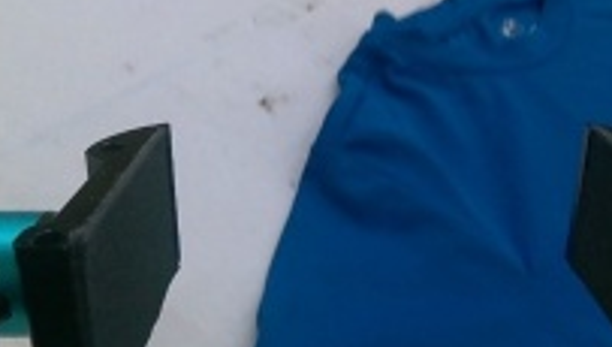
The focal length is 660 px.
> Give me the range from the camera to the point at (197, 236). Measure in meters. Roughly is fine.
0.21
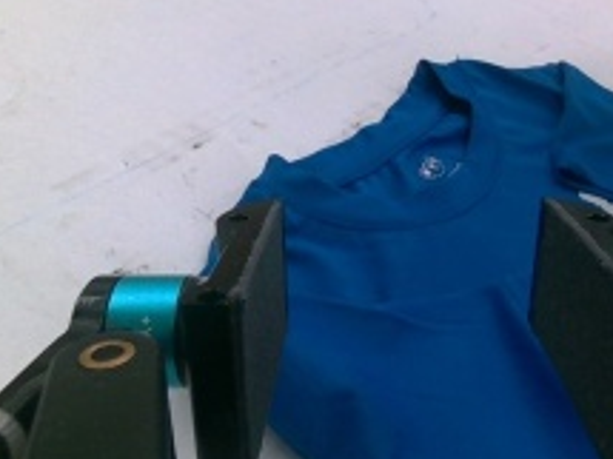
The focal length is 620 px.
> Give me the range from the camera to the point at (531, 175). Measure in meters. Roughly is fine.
0.28
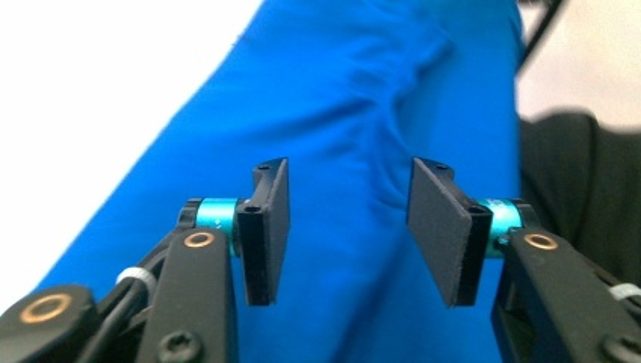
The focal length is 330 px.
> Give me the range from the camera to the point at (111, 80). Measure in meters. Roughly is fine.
0.21
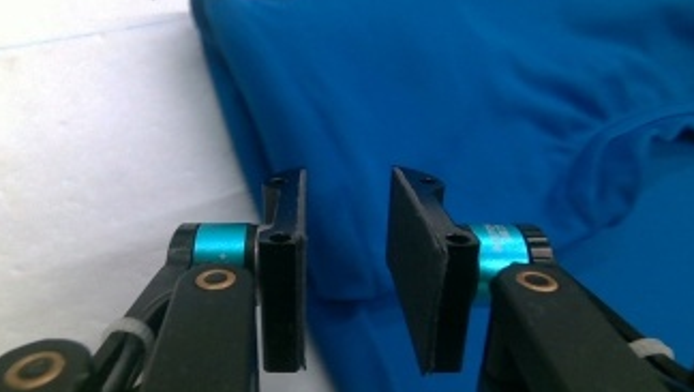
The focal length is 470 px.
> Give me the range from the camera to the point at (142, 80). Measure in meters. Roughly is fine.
0.13
